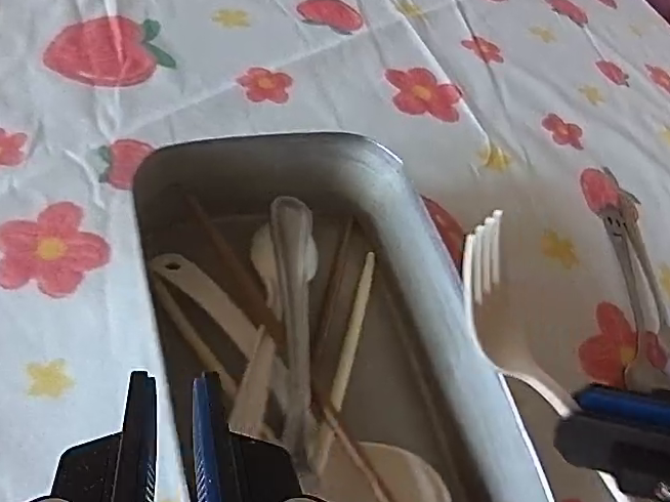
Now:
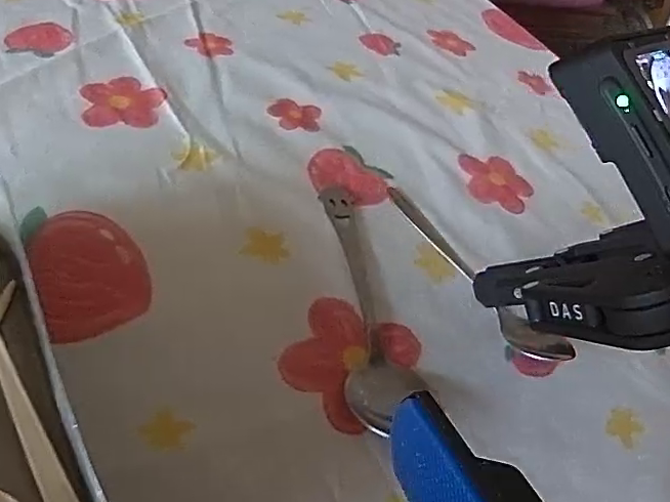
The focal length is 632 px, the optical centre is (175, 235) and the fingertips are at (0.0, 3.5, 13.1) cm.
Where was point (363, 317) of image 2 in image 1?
[633, 323]
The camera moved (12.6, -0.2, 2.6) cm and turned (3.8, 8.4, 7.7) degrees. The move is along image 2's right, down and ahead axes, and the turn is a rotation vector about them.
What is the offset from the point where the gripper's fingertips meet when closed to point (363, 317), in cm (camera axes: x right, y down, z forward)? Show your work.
Same point in image 1: (633, 323)
Lens distortion: too large to triangulate
Depth by eye: about 28.8 cm
Right of the camera: about 8.9 cm
Down from the camera: about 3.9 cm
From the fingertips = (right, down, depth) - fingertips = (8.9, 3.9, 28.8) - (0.0, 3.5, 13.1) = (8.9, 0.4, 15.7) cm
Is that point where the fingertips would close? no
